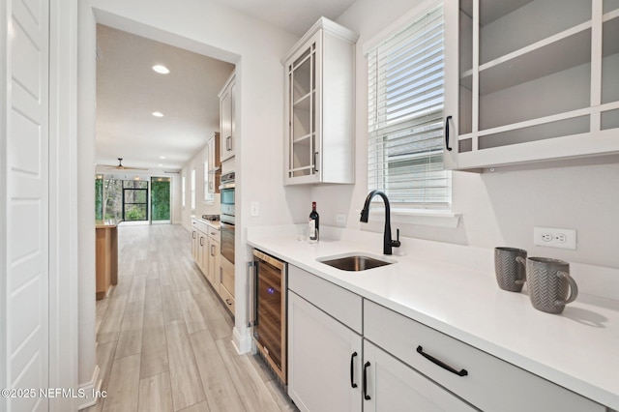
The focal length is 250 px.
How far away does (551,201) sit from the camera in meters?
1.01

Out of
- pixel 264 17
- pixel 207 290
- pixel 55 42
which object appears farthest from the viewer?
pixel 207 290

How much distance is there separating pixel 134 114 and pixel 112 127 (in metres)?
1.19

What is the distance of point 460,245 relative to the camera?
129 centimetres

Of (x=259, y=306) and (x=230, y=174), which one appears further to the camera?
(x=230, y=174)

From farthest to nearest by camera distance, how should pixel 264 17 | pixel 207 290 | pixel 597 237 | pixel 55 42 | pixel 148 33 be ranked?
pixel 207 290, pixel 264 17, pixel 148 33, pixel 55 42, pixel 597 237

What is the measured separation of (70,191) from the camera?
1.42 m

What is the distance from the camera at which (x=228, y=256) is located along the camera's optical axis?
8.52 ft

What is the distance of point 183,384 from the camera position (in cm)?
169

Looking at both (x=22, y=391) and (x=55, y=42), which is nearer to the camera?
(x=22, y=391)

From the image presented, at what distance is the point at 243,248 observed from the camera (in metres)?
2.07

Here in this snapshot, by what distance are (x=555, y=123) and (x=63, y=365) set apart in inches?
98.7

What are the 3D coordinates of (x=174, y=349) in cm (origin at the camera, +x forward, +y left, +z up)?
(210, 113, -120)

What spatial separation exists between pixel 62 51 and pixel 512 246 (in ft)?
8.09

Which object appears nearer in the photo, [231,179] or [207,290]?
[231,179]

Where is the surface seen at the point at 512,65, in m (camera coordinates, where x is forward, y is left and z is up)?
(0.99, -0.80, 0.55)

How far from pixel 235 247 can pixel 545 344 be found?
2018mm

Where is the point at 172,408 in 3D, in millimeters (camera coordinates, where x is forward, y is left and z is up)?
(1492, 814, -1205)

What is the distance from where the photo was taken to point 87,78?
154 centimetres

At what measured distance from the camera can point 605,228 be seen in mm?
890

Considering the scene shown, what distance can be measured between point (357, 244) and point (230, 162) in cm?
152

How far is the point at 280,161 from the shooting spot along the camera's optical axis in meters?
2.26

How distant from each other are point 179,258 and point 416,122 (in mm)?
5249
